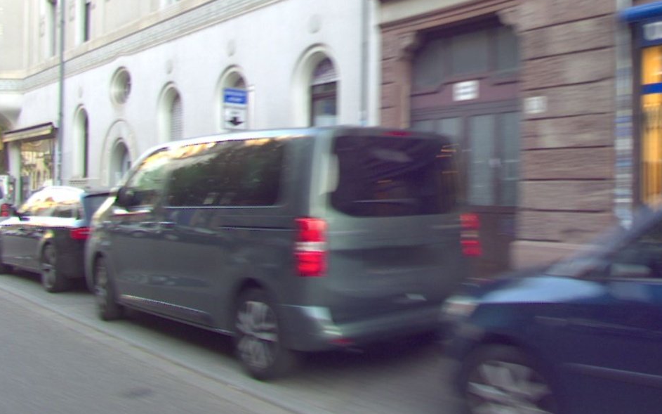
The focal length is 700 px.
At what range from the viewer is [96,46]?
2053 centimetres

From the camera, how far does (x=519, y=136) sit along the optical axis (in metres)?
8.44

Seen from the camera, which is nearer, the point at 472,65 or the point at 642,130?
the point at 642,130

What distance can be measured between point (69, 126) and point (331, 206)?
767 inches

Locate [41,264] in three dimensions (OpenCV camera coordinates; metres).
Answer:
(-3.95, 0.76, 10.48)

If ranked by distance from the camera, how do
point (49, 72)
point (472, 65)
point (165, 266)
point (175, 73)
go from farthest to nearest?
point (49, 72) > point (175, 73) > point (472, 65) > point (165, 266)

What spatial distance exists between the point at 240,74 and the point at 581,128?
329 inches

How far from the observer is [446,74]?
9.67m

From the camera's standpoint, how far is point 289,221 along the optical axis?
196 inches

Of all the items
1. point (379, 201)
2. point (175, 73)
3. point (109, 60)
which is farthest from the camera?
point (109, 60)

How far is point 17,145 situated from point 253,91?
17261mm

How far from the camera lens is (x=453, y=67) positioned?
1055 cm

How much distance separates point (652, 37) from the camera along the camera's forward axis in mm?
6741

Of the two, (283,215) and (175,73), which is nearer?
(283,215)

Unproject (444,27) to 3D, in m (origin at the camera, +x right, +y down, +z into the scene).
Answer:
(1.59, -2.44, 9.60)

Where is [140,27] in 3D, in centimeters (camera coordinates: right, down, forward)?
(-460, -429, 1795)

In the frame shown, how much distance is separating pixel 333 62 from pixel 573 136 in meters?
5.46

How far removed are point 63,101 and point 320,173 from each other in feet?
65.6

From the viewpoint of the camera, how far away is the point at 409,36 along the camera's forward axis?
984 centimetres

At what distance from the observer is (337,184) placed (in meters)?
5.00

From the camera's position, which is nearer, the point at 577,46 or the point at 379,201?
the point at 379,201

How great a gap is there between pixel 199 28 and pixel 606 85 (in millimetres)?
10314

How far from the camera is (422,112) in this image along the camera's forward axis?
9.89 meters
